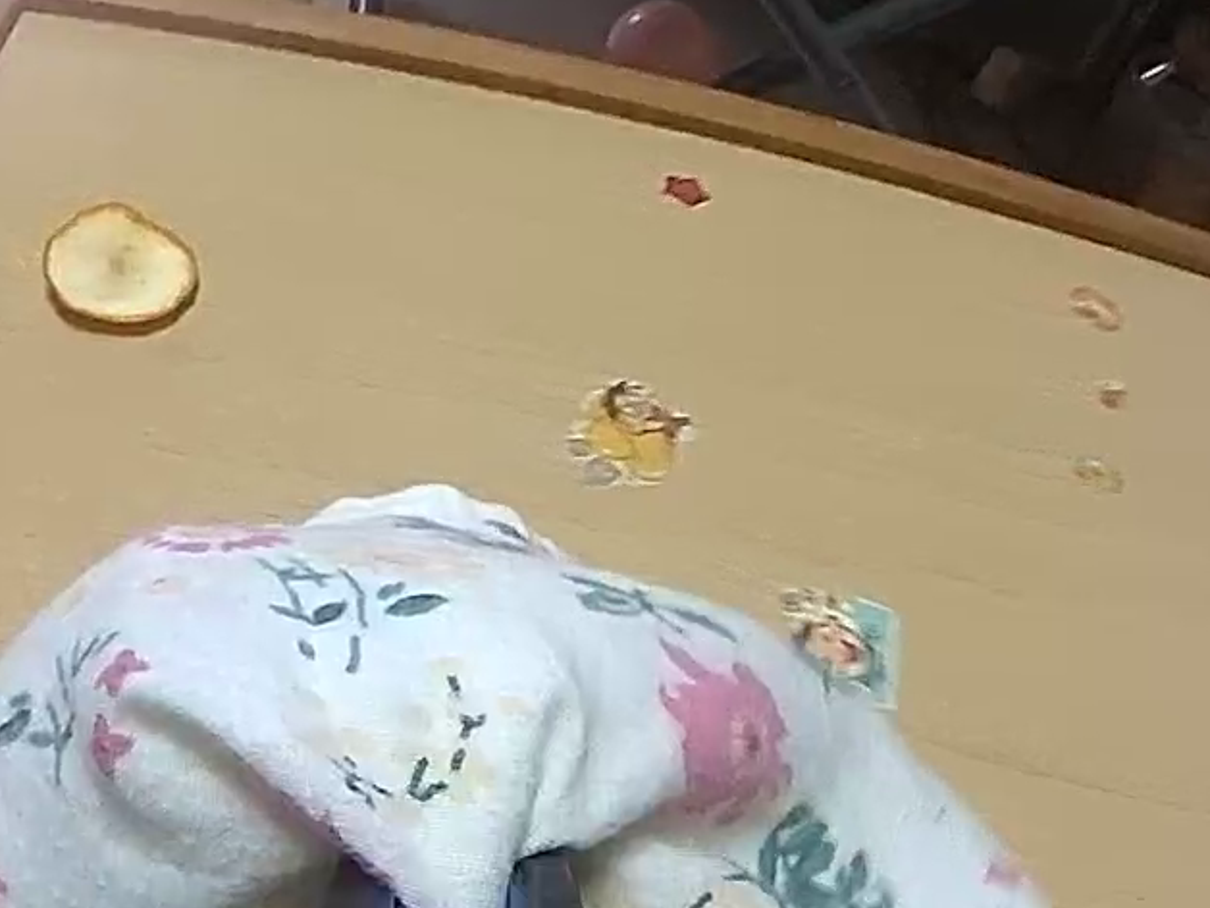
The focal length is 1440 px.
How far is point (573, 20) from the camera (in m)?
1.28
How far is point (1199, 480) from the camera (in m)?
0.38
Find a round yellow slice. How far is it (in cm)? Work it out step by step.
Position in the image: (116, 270)
Edges: (43, 267), (197, 267)
Size in the image = 197 - 43 = 154 px
Actual size ≈ 3.8 cm
Depth = focal length · actual size / size in the image = 1440 · 3.8 / 154 = 35.5 cm
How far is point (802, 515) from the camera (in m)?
0.34
